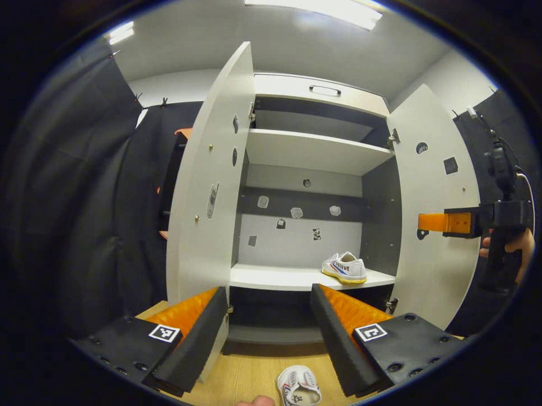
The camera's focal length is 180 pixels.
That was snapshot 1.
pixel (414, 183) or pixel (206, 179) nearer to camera Pixel (206, 179).
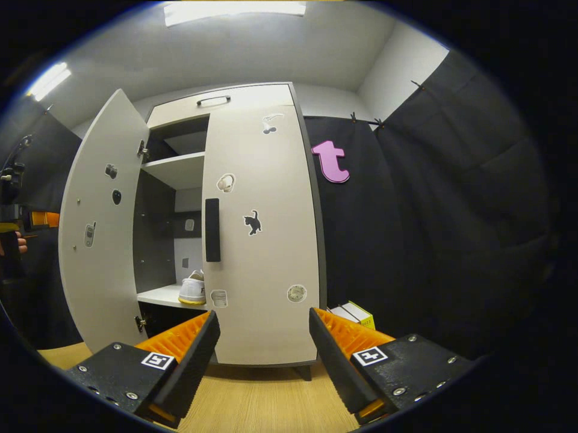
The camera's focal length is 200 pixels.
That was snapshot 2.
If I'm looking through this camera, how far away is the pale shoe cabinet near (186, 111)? ~49.6 centimeters.
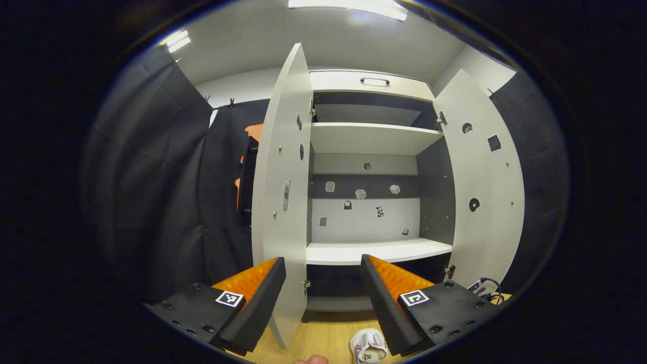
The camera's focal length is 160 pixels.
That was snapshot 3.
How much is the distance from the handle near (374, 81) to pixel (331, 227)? ~68.4 centimeters.
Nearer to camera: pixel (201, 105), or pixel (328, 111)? Pixel (328, 111).
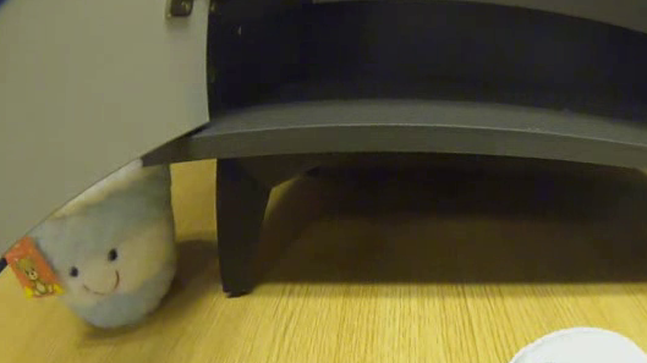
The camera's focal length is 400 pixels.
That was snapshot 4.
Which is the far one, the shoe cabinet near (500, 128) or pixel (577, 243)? Pixel (577, 243).
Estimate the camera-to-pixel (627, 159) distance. ~16.3 centimeters.
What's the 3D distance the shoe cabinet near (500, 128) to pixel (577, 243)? ~17.5 centimeters.
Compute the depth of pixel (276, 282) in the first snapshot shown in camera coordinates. ~37.9 centimeters.
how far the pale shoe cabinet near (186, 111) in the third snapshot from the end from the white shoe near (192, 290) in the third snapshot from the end ~63.6 centimeters.
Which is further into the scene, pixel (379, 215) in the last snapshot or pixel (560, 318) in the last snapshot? Pixel (379, 215) in the last snapshot.
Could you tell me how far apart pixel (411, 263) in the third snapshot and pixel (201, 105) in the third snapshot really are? ~161.5 centimeters.
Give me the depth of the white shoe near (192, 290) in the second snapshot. ~40.1 centimeters.
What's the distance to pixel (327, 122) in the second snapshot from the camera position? ~108.1 centimeters.
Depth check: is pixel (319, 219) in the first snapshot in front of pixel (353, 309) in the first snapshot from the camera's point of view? No.
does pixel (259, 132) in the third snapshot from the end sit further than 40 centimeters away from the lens Yes.
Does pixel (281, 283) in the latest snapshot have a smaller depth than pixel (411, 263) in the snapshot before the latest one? Yes.
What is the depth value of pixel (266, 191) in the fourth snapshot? ~26.6 centimeters.
